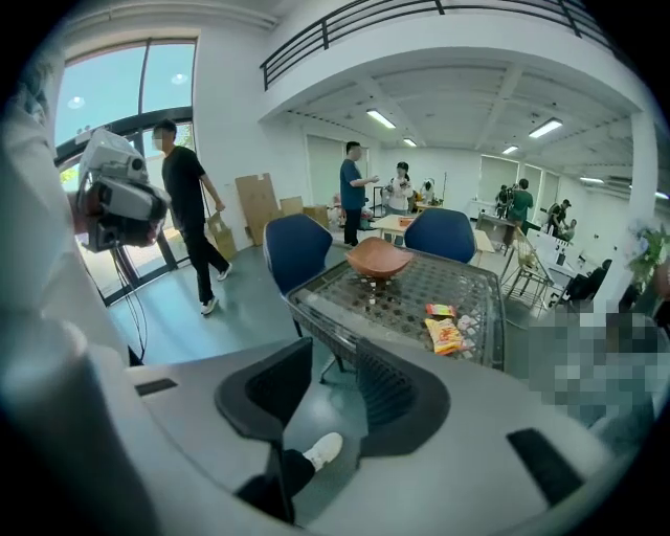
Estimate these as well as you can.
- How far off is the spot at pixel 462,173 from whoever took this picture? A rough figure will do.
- 415 cm
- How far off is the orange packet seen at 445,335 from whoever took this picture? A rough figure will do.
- 29 cm
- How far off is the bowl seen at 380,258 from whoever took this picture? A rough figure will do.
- 66 cm
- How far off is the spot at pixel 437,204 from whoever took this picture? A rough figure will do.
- 465 cm
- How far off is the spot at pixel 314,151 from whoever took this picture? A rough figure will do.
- 363 cm
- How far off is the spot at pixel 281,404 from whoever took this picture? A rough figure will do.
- 7 cm
